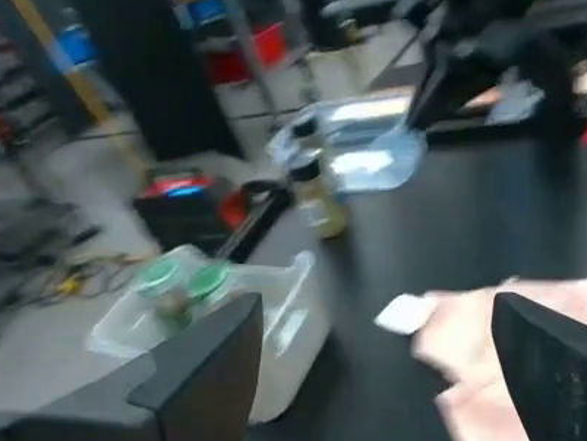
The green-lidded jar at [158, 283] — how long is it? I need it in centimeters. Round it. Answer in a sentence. Judging from the image, the green-lidded jar at [158, 283] is about 6 cm long.
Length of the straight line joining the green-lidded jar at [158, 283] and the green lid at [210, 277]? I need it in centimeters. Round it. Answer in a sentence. The real-world distance between the green-lidded jar at [158, 283] and the green lid at [210, 277] is approximately 6 cm.
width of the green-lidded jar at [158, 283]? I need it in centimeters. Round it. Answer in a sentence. The physical width of the green-lidded jar at [158, 283] comes out to 4 cm.
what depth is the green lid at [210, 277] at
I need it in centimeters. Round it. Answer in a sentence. Judging by eye, the green lid at [210, 277] is 41 cm from the camera.
